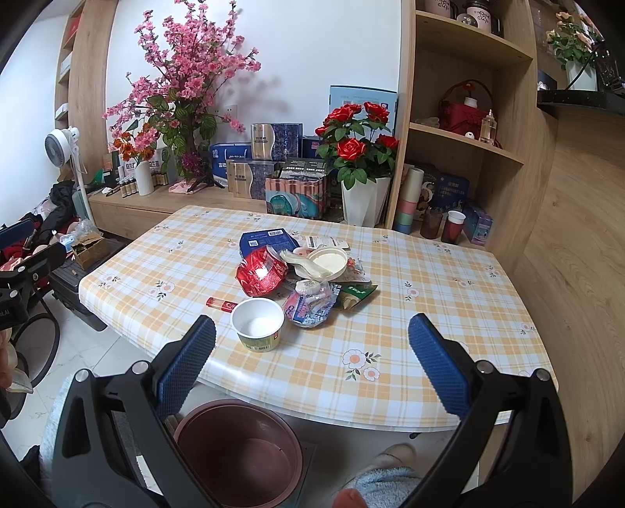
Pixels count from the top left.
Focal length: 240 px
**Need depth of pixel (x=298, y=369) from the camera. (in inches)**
Roughly 13.6 in

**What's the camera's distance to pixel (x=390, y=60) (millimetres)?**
Roughly 742 mm

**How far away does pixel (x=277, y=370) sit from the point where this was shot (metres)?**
Roughly 0.341 m

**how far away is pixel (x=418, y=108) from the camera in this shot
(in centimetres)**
Roughly 78.2 cm

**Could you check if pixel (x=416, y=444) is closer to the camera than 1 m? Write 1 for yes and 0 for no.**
1

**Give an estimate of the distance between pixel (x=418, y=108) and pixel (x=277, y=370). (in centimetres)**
Roughly 100.6 cm

